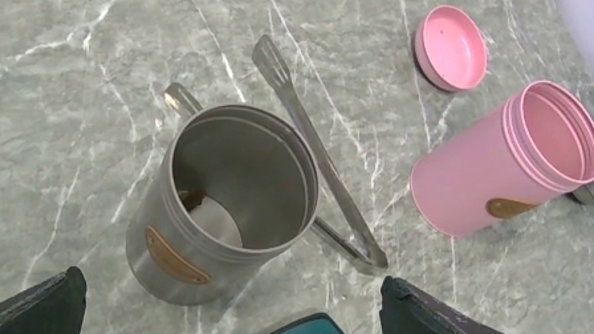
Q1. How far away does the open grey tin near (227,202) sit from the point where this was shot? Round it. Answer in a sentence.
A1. The open grey tin near (227,202) sits 18 inches from the camera.

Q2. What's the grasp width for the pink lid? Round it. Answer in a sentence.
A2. The pink lid is roughly 4 inches across.

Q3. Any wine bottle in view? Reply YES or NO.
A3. NO.

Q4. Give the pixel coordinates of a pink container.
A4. (505,155)

